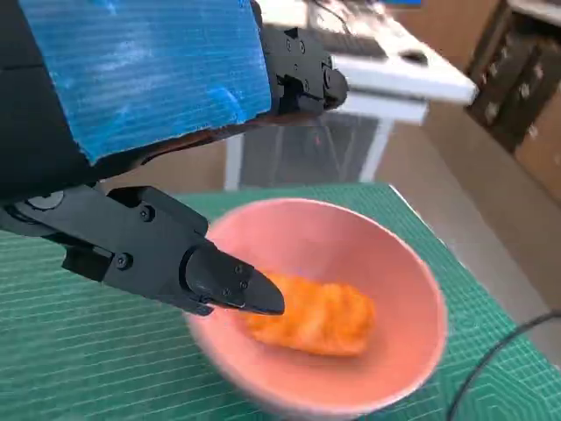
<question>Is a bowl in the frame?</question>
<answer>Yes.</answer>
